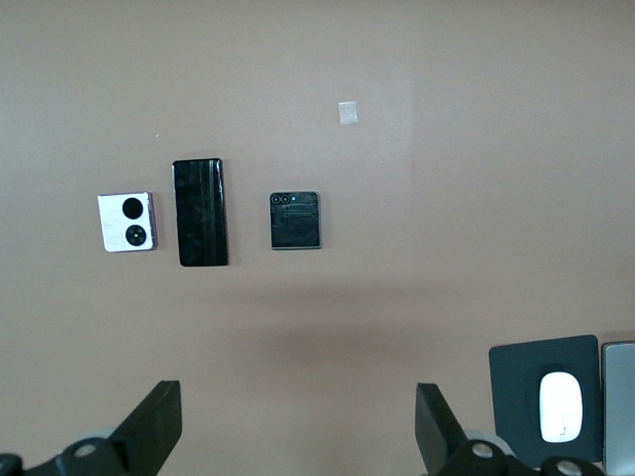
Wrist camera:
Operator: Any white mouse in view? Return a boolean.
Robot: True
